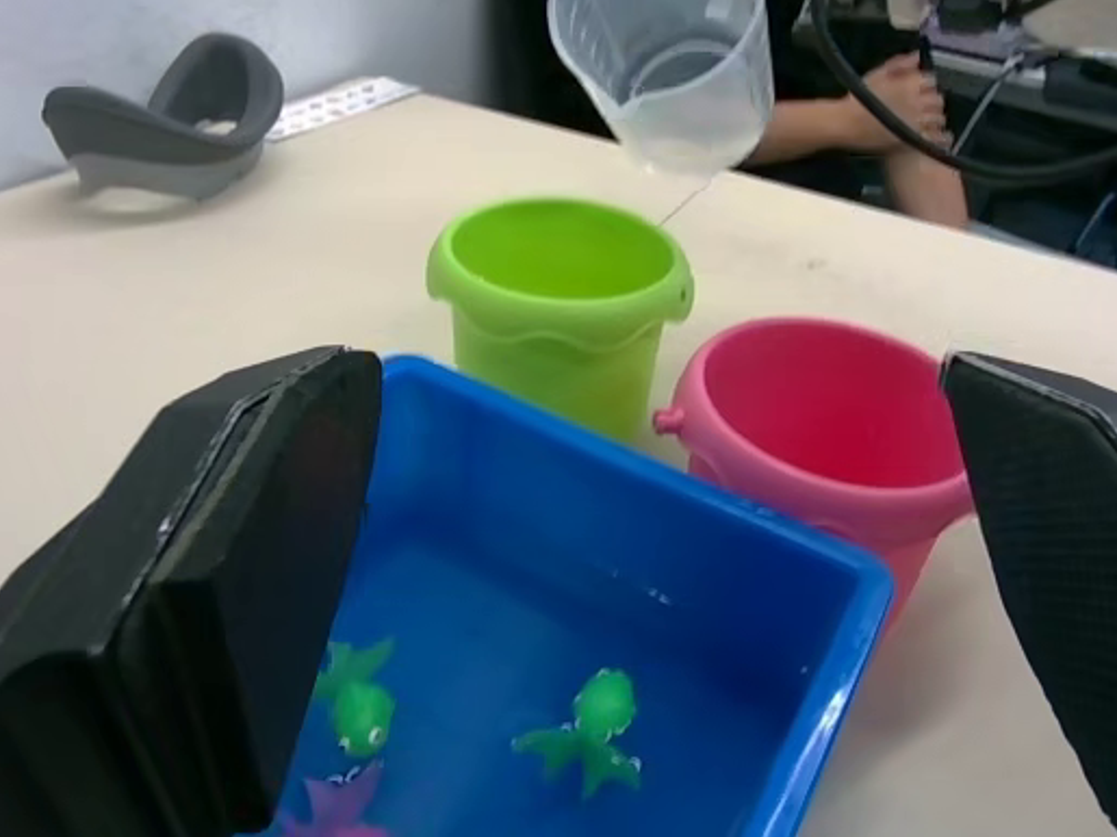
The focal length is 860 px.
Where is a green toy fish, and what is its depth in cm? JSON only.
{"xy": [606, 707], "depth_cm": 26.2}
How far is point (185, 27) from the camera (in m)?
0.669
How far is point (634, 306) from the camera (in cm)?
34.4
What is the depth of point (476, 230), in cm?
39.4
